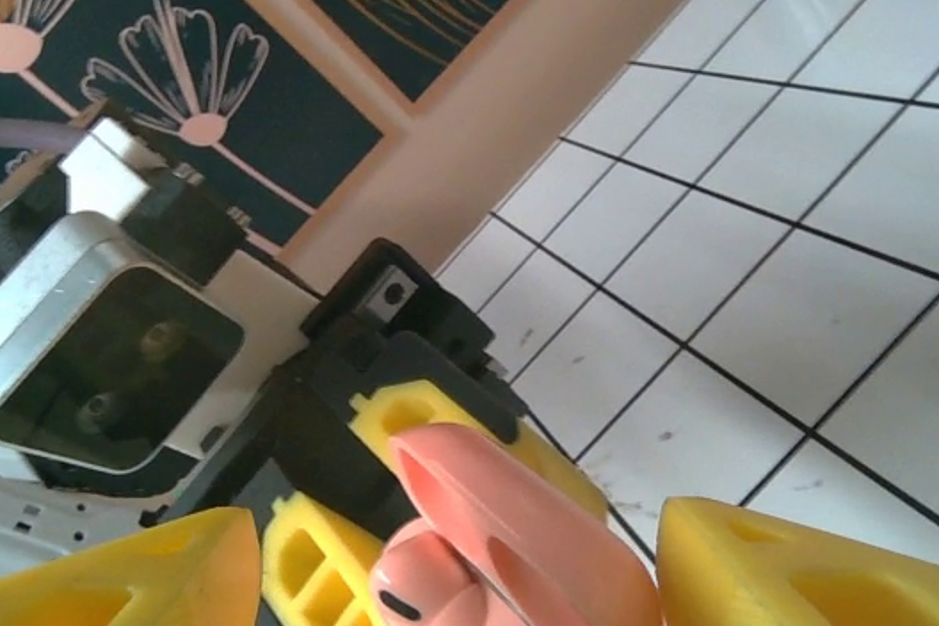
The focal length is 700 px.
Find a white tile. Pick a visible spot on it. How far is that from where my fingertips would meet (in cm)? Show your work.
Where the fingertips would meet: pixel (454, 538), depth ~ 9.3 cm
White tile: pixel (824, 306), depth ~ 37.9 cm
Ahead = object depth - fingertip depth = 37.9 - 9.3 = 28.6 cm
Right of the fingertips ~ 20.7 cm
Down from the fingertips ~ -2.0 cm
Straight-line distance = sqrt(ahead**2 + right**2 + down**2) = sqrt(28.6**2 + 20.7**2 + (-2.0)**2) = 35.4 cm
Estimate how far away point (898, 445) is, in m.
0.31
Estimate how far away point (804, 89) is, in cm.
49.4
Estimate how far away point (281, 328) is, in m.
0.18
